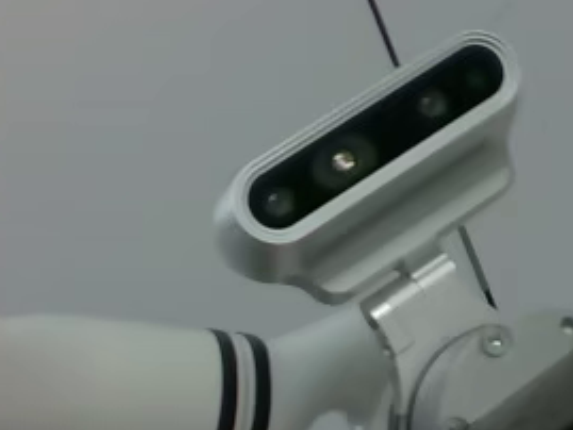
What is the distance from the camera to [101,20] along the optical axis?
763mm

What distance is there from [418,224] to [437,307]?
0.073 feet

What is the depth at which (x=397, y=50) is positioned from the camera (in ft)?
2.480

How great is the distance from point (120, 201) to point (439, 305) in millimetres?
473

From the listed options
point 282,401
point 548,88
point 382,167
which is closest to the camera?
point 382,167

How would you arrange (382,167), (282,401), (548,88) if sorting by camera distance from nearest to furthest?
1. (382,167)
2. (282,401)
3. (548,88)

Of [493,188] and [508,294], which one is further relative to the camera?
[508,294]

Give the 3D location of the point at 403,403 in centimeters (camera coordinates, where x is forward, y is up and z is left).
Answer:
(33.1, -4.9, -3.0)

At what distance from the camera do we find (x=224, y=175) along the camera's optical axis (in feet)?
2.548

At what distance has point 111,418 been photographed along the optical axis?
1.341 ft

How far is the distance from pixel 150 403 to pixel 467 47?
0.164 meters

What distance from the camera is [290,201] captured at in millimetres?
313

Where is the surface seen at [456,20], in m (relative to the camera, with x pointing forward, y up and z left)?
(0.750, 0.114, -0.099)

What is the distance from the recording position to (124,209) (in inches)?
30.89

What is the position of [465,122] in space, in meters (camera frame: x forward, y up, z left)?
(0.316, 0.023, -0.044)

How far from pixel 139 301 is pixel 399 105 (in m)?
0.499

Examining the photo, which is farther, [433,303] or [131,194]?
[131,194]

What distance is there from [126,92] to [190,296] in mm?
128

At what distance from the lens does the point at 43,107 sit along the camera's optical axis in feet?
2.545

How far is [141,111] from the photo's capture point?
772 millimetres

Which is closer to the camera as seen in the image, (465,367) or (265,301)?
(465,367)

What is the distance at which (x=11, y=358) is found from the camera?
15.73 inches

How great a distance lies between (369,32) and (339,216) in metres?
0.456
